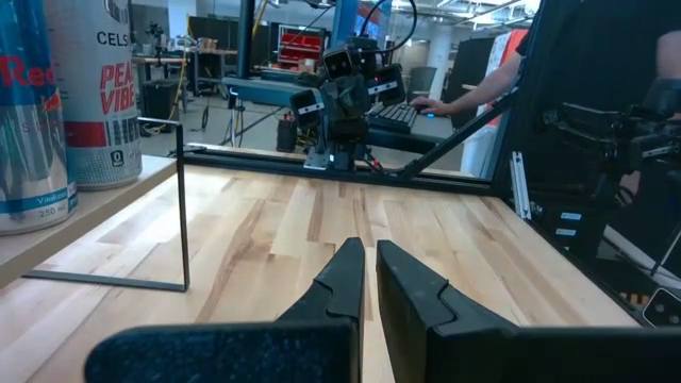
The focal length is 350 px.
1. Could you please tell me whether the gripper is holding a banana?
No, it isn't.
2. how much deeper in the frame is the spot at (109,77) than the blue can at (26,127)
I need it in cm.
5.3 centimeters.
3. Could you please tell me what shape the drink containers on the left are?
Cylindrical
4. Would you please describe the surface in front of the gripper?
It is a light wooden tabletop made of strips in varying shades.
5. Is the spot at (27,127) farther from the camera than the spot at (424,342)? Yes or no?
Yes
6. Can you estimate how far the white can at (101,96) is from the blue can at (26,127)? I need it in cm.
Best guess: 6.1 centimeters.
